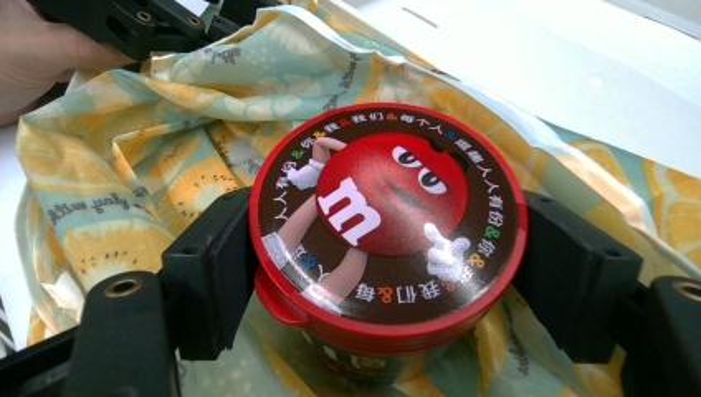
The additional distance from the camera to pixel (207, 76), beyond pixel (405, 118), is 6.5 centimeters.
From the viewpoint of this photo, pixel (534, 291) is 8.3 centimeters away.
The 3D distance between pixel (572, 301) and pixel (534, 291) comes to 1.1 centimeters.
